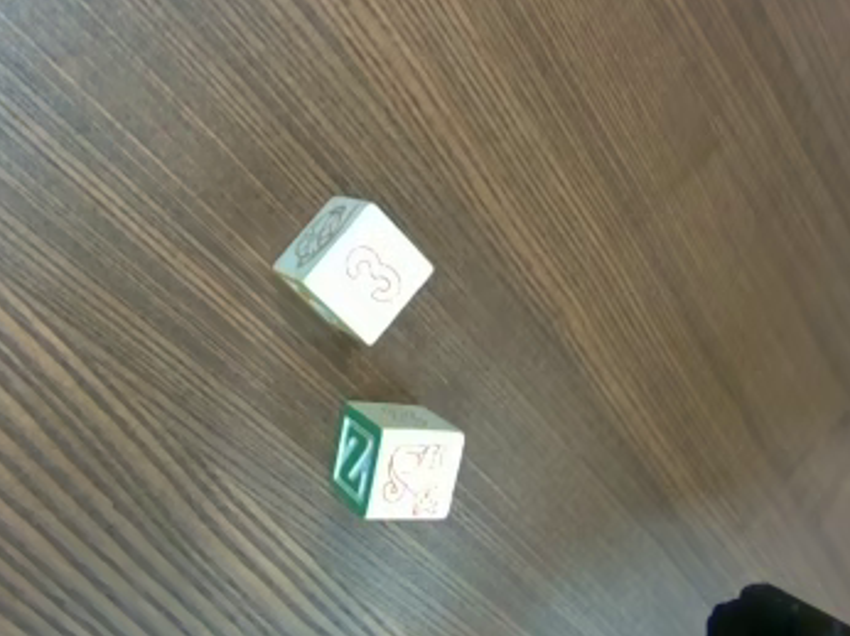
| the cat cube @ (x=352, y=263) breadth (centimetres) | 4 |
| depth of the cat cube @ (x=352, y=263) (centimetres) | 22 |
